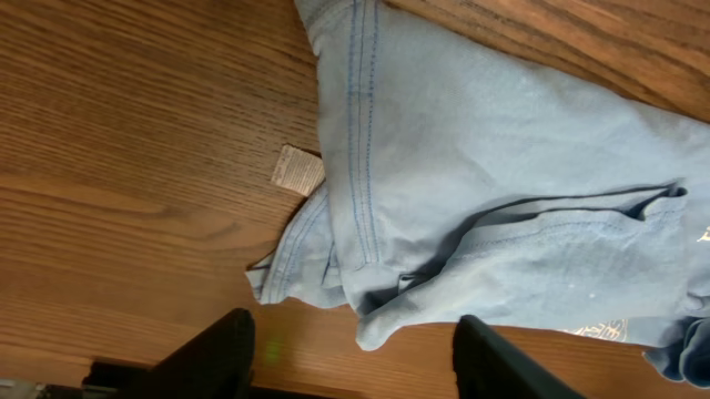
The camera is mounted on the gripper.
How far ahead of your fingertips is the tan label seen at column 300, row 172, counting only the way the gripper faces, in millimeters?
110
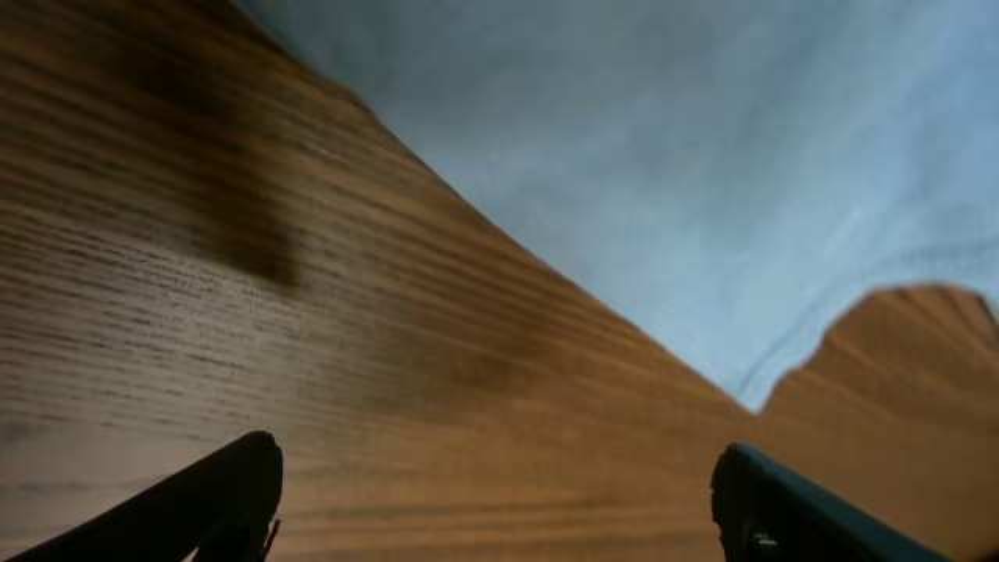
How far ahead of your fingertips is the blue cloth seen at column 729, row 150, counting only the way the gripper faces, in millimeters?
59
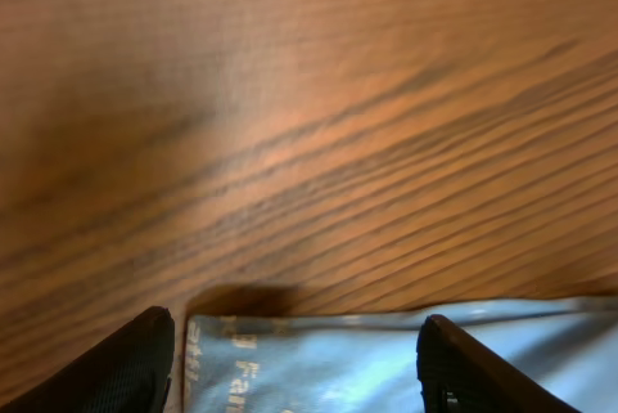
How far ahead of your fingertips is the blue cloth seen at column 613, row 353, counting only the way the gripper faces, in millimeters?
86
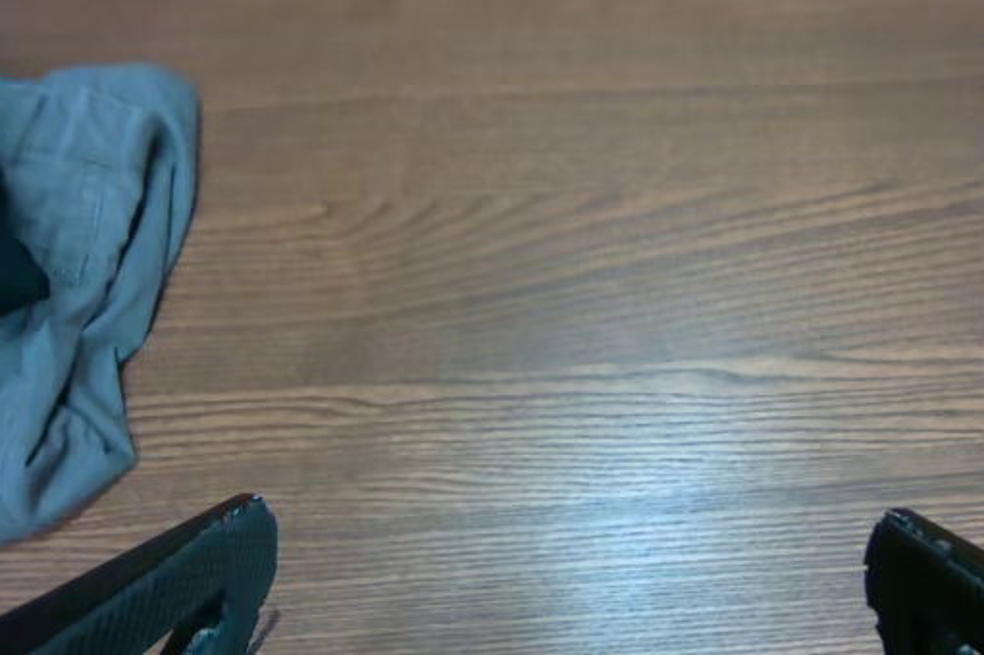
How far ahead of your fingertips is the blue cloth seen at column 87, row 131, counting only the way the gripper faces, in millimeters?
268
